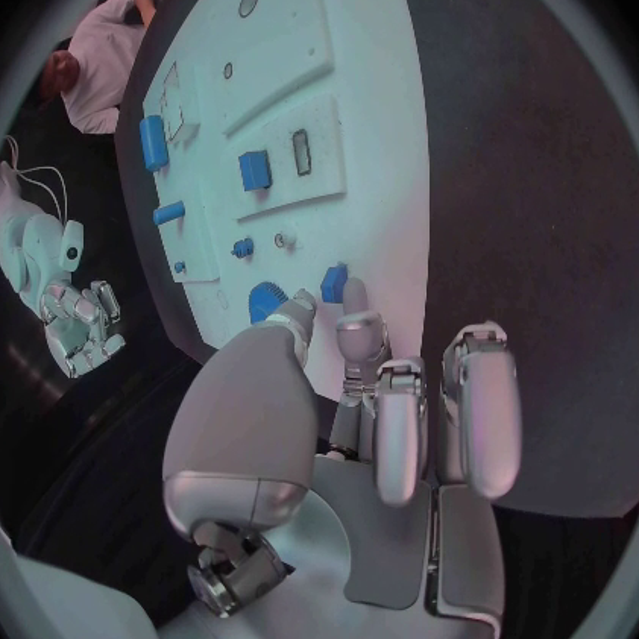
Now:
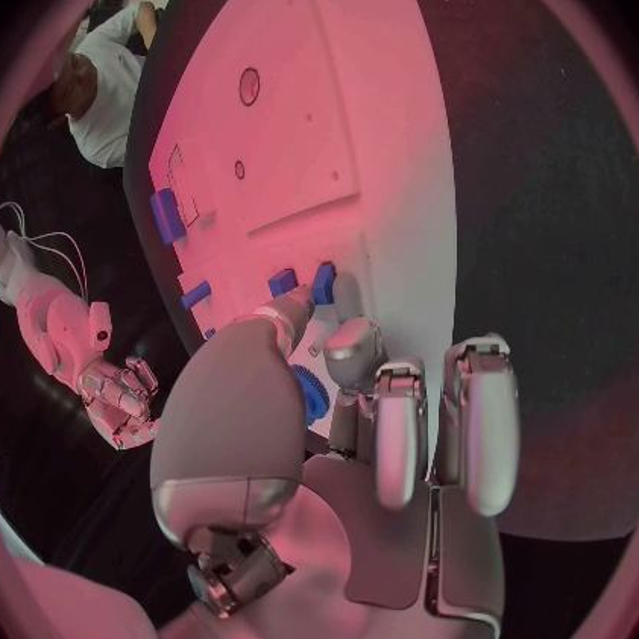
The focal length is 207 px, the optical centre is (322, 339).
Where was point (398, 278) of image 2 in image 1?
[370, 141]
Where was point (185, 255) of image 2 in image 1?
[164, 185]
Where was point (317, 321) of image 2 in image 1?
[286, 211]
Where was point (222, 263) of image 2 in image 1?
[198, 178]
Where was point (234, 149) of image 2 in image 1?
[226, 54]
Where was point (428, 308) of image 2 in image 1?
[403, 171]
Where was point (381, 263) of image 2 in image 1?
[353, 127]
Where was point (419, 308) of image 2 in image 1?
[393, 172]
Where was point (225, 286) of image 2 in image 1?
[199, 204]
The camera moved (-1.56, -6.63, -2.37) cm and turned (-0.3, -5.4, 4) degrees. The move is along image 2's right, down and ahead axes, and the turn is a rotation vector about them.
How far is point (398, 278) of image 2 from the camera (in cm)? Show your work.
In image 1: (370, 141)
Lens distortion: too large to triangulate
Estimated depth ≈ 11.9 cm
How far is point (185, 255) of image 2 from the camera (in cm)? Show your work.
In image 1: (164, 185)
Lens distortion: too large to triangulate
Estimated depth ≈ 26.9 cm
